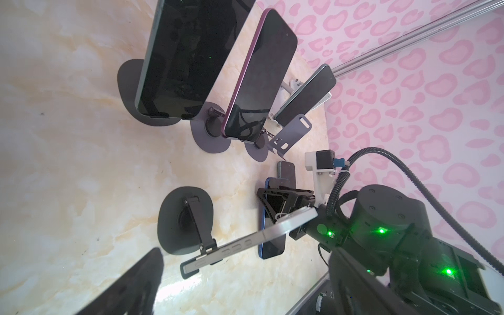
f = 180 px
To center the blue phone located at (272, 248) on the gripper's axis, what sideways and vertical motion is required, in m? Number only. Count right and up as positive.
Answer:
(+0.057, -0.226)
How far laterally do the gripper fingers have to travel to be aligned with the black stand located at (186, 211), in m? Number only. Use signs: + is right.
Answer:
-0.076
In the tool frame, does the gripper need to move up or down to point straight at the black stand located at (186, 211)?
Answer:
down
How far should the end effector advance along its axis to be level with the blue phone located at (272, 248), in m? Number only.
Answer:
0.179
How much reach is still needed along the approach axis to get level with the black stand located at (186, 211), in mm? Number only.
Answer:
120
